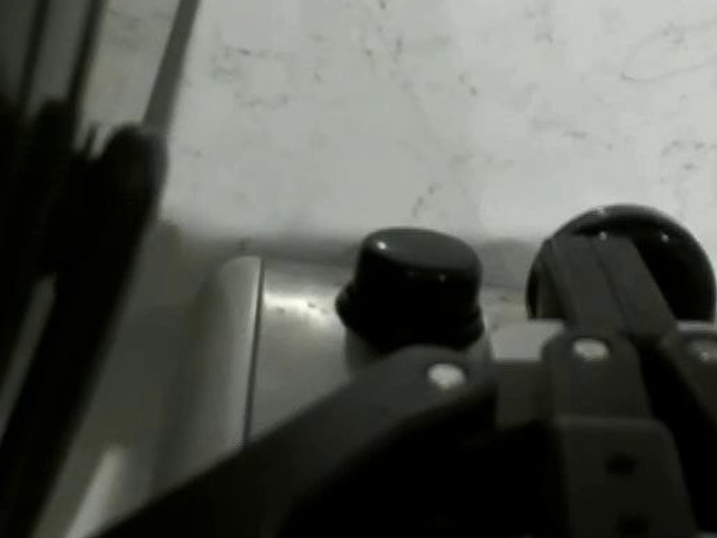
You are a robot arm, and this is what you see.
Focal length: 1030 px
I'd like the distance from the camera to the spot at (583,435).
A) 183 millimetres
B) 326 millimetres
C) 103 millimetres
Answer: C
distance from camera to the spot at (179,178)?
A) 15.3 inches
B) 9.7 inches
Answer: B
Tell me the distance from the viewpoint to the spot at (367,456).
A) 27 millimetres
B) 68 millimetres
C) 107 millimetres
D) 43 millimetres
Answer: C
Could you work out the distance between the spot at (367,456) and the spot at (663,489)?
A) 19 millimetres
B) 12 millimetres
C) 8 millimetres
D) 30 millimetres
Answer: D
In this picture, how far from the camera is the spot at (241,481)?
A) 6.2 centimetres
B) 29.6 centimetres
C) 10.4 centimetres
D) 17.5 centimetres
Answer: C
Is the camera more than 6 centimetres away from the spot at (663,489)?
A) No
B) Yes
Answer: B
